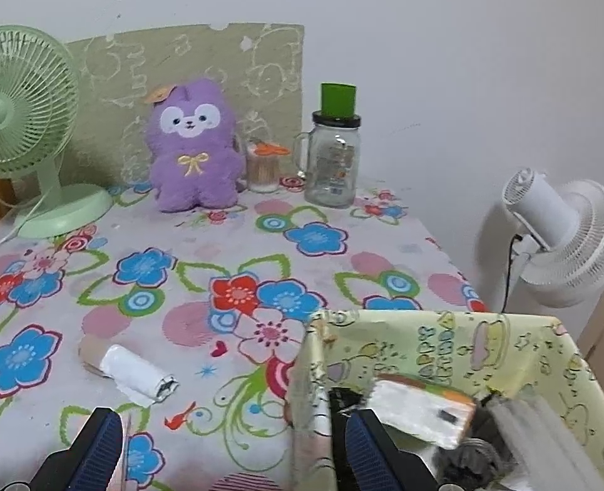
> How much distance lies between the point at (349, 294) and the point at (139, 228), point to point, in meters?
Approx. 0.303 meters.
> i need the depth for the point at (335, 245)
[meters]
Approx. 0.494 meters.
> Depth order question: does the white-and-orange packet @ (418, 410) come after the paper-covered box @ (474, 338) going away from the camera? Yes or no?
No.
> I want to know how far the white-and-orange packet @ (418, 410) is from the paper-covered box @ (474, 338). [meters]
Approx. 0.093 meters.
